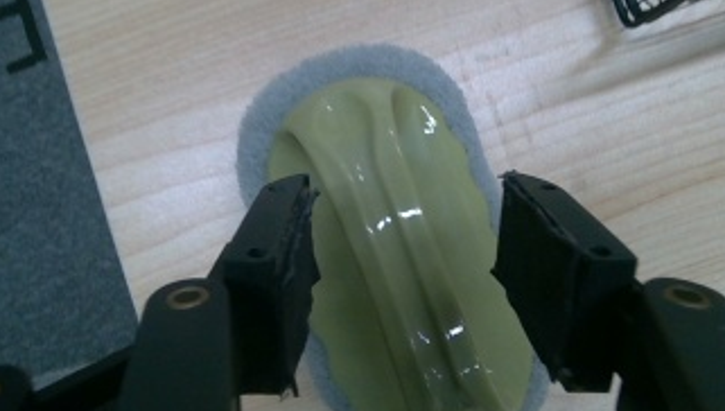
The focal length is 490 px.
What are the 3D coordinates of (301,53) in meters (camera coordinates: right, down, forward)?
(-0.022, -0.056, 0.177)

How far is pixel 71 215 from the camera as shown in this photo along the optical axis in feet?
2.679

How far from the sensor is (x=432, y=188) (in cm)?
14.9

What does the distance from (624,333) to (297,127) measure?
4.03 inches

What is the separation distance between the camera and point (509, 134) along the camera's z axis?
0.177 meters

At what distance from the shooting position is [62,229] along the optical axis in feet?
2.682

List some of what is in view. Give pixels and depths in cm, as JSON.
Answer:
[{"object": "pale yellow-green scrubber", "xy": [391, 254], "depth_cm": 14.3}]

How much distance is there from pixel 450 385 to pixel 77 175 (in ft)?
2.776

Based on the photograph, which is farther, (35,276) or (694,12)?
(35,276)

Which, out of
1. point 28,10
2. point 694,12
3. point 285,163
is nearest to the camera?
point 285,163

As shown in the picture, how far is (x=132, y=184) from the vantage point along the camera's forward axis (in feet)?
0.582

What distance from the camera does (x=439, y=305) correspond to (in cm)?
14.3

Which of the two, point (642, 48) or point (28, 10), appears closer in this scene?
point (642, 48)

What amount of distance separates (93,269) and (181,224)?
0.754 metres

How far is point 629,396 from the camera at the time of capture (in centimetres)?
7.3

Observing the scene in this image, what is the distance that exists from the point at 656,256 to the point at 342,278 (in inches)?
4.56

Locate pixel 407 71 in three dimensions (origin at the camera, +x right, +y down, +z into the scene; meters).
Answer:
(0.016, -0.049, 0.176)

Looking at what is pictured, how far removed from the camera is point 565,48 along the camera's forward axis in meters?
0.176
